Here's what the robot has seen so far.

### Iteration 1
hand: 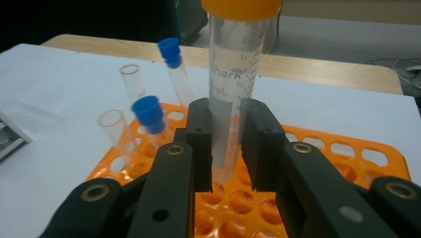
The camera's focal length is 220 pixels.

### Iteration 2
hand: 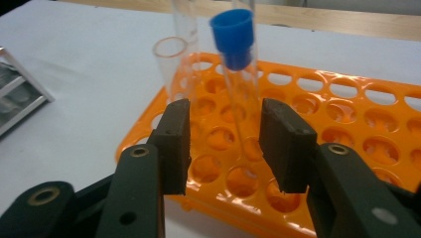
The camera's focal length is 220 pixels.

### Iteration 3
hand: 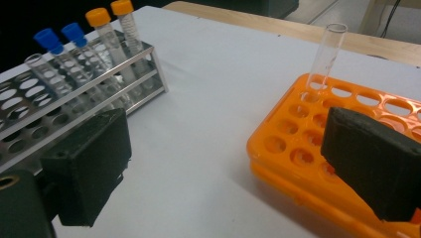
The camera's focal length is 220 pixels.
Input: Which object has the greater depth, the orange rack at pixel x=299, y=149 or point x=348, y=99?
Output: Point x=348, y=99.
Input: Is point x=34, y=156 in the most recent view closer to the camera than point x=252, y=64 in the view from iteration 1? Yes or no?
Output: No.
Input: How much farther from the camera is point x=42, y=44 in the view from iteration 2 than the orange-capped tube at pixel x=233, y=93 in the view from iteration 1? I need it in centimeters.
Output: 27.8 centimeters.
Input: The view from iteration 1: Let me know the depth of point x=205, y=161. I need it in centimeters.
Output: About 7.9 centimeters.
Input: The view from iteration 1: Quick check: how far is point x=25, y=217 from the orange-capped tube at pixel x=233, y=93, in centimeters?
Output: About 26.5 centimeters.
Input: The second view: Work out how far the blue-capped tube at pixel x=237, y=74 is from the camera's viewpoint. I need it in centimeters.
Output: About 9.2 centimeters.
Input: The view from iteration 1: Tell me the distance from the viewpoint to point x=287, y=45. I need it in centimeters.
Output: About 162.5 centimeters.
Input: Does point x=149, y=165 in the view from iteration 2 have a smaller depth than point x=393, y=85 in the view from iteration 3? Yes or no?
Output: Yes.
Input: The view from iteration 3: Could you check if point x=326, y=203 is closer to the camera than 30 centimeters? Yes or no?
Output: Yes.
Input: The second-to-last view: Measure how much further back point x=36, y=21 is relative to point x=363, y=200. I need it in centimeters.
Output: About 36.3 centimeters.
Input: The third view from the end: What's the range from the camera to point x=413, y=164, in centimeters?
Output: About 21.6 centimeters.
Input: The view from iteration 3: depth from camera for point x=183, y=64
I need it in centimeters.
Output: About 36.5 centimeters.
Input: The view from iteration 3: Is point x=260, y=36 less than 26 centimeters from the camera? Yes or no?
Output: No.
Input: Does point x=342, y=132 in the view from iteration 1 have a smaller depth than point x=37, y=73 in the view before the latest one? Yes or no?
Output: Yes.
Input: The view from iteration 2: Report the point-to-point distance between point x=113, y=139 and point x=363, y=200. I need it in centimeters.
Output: About 20.9 centimeters.
